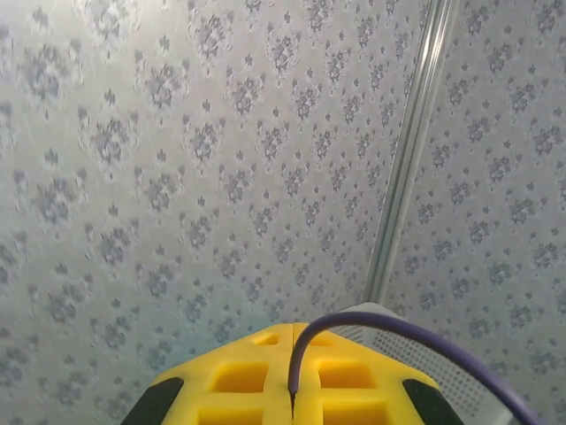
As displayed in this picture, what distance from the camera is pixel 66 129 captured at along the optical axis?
355mm

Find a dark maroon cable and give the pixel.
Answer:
(354, 323)

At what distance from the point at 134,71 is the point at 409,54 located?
0.541 meters

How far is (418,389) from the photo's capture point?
0.197ft

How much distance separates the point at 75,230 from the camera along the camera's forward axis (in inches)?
15.45

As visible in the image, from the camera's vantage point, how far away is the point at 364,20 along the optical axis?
1.907 feet

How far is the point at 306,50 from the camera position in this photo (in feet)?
1.712

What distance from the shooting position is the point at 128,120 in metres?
0.392

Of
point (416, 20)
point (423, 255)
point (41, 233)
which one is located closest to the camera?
point (41, 233)

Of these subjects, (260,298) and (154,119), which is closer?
(154,119)

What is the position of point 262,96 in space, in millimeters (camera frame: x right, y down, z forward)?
(-36, -166, 498)

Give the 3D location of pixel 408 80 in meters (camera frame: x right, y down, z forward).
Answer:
(0.251, -0.276, 0.716)

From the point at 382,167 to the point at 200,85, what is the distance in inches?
18.01

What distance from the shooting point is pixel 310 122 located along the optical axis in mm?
575

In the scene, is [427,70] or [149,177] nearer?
[149,177]

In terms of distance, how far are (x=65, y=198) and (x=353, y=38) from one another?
0.491m

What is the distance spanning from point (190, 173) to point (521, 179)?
1.905ft

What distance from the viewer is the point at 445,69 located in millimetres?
702
